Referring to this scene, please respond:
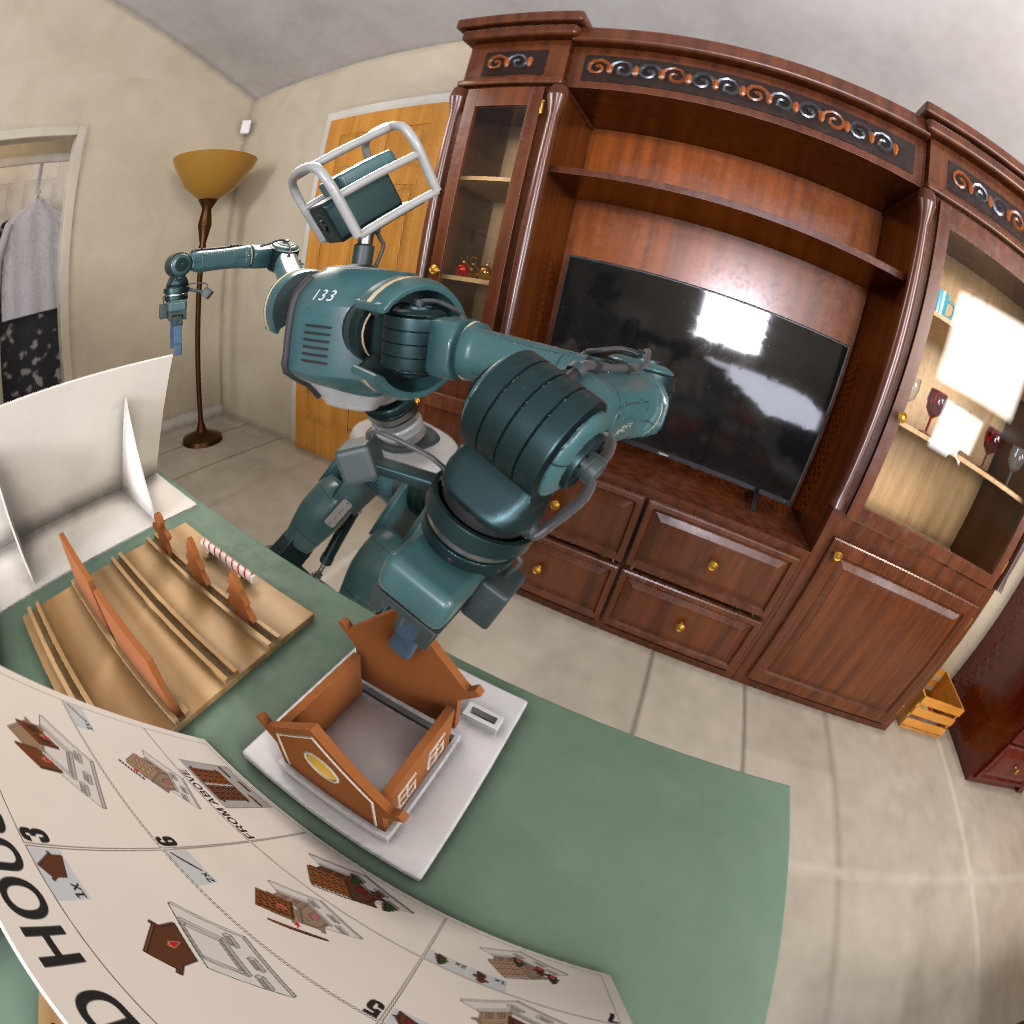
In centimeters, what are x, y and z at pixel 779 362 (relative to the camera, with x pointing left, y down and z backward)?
(-90.5, -50.6, -122.6)

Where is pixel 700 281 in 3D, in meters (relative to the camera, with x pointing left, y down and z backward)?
(-0.703, -0.860, -1.369)

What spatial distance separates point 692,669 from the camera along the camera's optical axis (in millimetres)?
1527

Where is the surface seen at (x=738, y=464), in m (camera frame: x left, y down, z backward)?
(-0.814, -0.171, -1.420)

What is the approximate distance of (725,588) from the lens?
1.36 m

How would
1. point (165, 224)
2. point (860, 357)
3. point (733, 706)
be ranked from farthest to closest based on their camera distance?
point (165, 224), point (733, 706), point (860, 357)

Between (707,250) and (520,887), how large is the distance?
180.2 centimetres

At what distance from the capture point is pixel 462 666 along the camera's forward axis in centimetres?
49.0

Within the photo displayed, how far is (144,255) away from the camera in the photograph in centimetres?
168.6

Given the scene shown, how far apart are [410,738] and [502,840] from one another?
0.13 m

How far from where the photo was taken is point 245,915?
0.12 metres

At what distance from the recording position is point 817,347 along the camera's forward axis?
114.6 cm

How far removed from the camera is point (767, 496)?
1414 mm

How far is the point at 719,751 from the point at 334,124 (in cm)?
337.8

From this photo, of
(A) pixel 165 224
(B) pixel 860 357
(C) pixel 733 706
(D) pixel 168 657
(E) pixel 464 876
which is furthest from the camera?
(A) pixel 165 224

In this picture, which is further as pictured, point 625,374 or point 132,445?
point 132,445

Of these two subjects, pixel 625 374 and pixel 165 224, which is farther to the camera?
pixel 165 224

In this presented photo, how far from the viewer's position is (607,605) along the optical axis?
1.60m

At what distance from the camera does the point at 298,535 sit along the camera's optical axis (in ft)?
3.15

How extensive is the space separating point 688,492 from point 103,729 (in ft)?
5.03

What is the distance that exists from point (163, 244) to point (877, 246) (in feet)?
12.23

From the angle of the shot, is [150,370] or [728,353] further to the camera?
[728,353]

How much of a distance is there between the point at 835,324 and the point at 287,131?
312.4 cm
